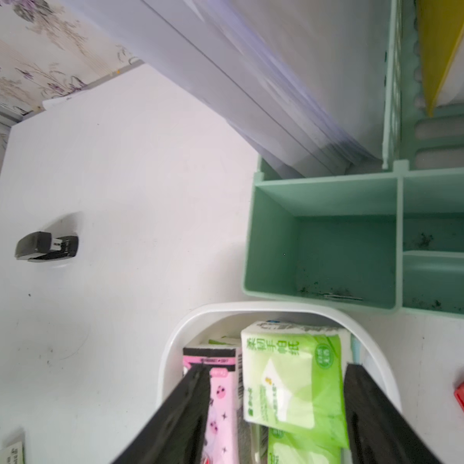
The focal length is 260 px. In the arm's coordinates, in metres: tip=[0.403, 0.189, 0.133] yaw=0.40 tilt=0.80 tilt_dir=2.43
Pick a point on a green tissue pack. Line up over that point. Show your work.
Green tissue pack: pixel (294, 381)
Spot straight below the gripper: (315, 351)
Error right in the image ≈ -0.013 m
Error up in the image ≈ -0.017 m
Image right, in the arm's axes = (cos(yaw), sin(yaw)) = (cos(0.40), sin(0.40)) = (0.921, 0.389)
Image up, in the arm's axes = (-sin(yaw), cos(yaw)) = (-0.389, 0.921)
Move = error right * image right + error up * image up = -0.013 * (0.921, 0.389) + (-0.017) * (-0.389, 0.921) = (-0.005, -0.021) m
New position = tip + move = (0.403, 0.189) + (-0.005, -0.021) = (0.398, 0.168) m
Distance to move = sqrt((-0.005)^2 + (-0.021)^2) = 0.022 m
Lined up before moving (within 0.02 m)? 0.022 >= 0.02, so no
